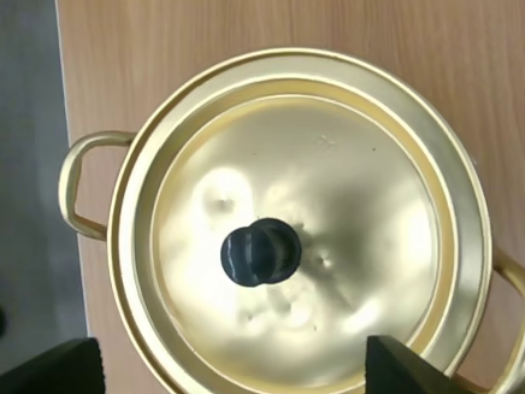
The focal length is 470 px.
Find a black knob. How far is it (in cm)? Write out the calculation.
Position in the image: (260, 253)
Endpoints: (250, 226), (273, 282)
Size in the image = √((273 − 250)² + (282 − 226)²) = 61 px
Real size ≈ 2.2 cm
Distance from the camera = focal length × real size / size in the image = 470 × 2.2 / 61 = 17.0 cm
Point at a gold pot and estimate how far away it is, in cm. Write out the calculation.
Position in the image: (298, 211)
Endpoints: (142, 356), (474, 173)
Size in the image = √((474 − 142)² + (356 − 173)²) = 379 px
Real size ≈ 16.1 cm
Distance from the camera = focal length × real size / size in the image = 470 × 16.1 / 379 = 20.0 cm
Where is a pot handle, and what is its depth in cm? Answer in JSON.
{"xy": [87, 227], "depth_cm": 21.8}
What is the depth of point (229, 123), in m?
0.208
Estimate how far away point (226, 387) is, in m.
0.209
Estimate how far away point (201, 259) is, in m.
0.211
